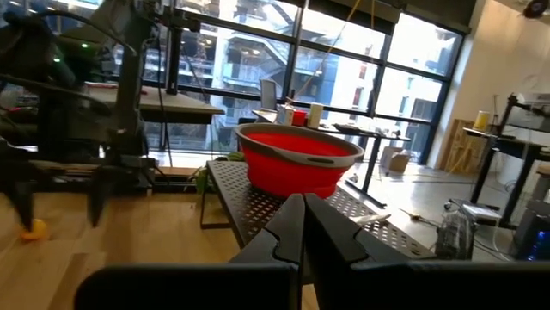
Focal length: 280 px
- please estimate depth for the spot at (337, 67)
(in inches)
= 152.5
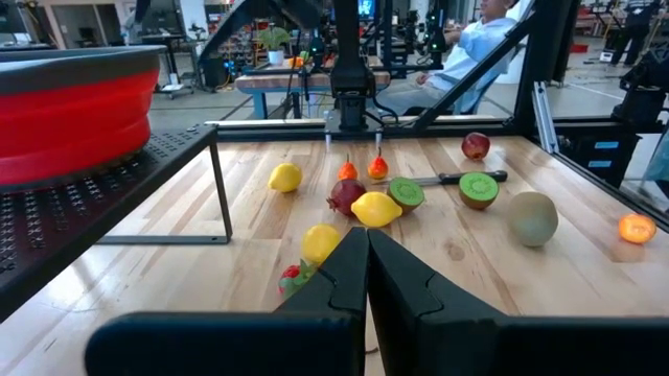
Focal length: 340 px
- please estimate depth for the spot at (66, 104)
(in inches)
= 8.5
